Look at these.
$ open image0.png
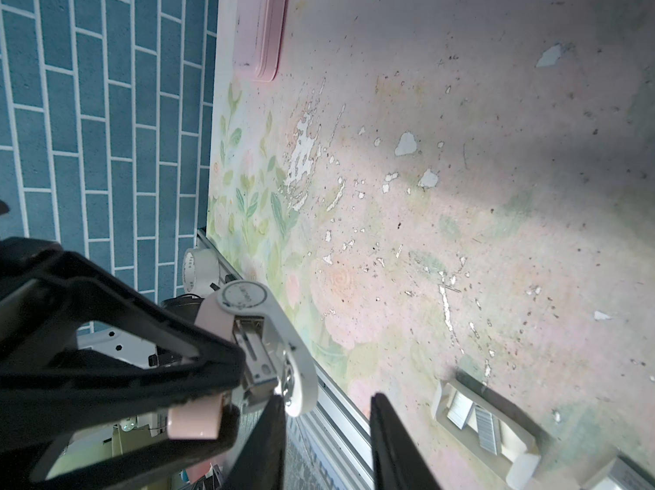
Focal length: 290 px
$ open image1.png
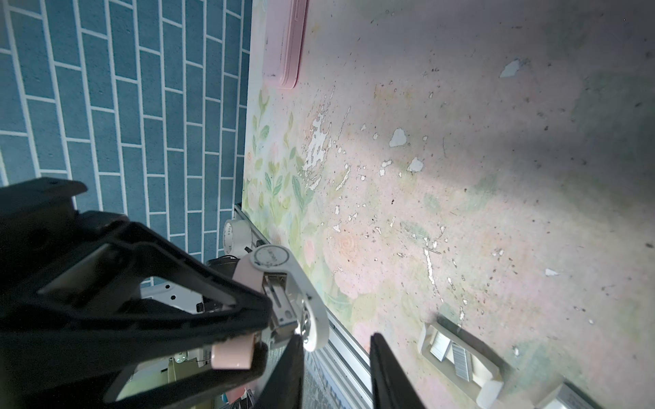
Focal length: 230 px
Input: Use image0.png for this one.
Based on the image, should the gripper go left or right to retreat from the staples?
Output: left
